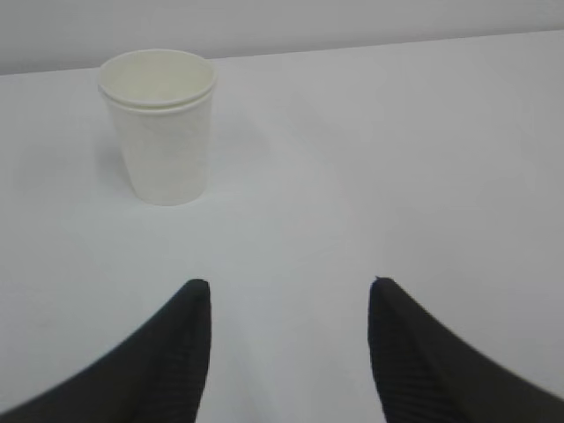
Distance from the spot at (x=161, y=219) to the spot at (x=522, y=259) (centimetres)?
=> roughly 25 centimetres
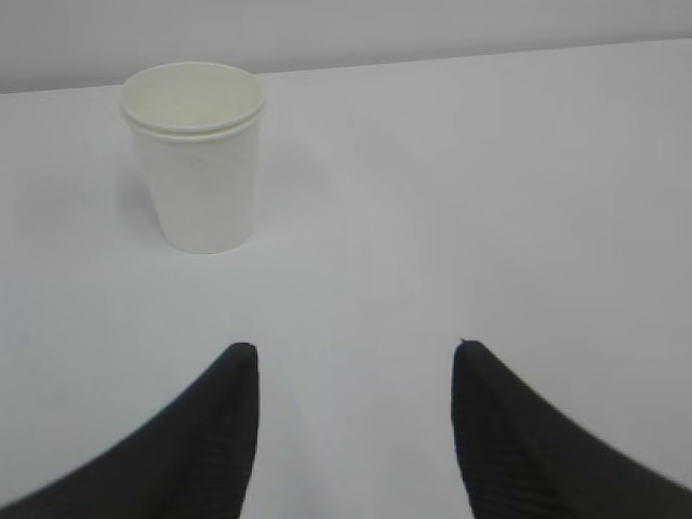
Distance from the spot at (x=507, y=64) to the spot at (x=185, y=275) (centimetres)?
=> roughly 42 centimetres
